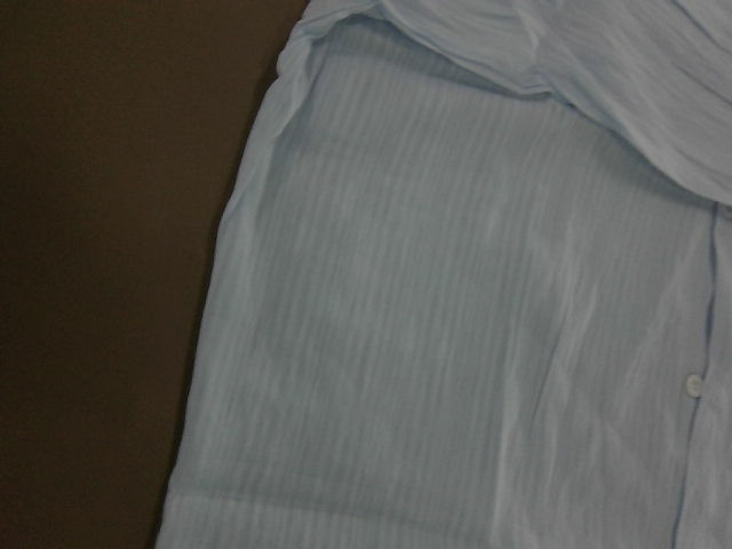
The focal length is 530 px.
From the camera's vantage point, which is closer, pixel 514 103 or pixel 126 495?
pixel 126 495

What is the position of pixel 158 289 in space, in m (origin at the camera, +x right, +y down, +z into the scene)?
(-0.086, 0.005, 0.221)

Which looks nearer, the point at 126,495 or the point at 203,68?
the point at 126,495

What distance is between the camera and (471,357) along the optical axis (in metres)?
0.257

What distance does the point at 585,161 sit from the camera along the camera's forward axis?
28.7 cm

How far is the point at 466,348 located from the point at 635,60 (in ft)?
0.636

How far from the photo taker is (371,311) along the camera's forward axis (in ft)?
0.806

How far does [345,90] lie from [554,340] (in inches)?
6.32

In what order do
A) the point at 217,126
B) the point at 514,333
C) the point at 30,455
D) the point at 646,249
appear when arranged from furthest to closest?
the point at 646,249 → the point at 514,333 → the point at 217,126 → the point at 30,455

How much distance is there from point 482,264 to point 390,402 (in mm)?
81

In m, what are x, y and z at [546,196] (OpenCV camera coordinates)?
(0.094, -0.043, 0.278)

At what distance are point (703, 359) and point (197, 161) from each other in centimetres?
28.6

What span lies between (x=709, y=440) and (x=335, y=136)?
0.850 feet

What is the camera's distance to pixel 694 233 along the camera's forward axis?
0.303 metres

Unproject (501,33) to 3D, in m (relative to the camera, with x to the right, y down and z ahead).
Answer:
(0.070, -0.126, 0.275)

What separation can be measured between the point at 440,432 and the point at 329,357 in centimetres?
6.4

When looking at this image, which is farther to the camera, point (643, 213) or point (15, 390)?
point (643, 213)

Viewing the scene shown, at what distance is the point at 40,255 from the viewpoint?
21.0 cm

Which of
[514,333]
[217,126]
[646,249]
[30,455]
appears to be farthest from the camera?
[646,249]

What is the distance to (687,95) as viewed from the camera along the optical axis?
31.0cm

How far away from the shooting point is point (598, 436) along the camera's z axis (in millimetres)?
272

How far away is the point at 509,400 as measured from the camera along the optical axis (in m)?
0.260

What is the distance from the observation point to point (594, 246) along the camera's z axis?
283mm
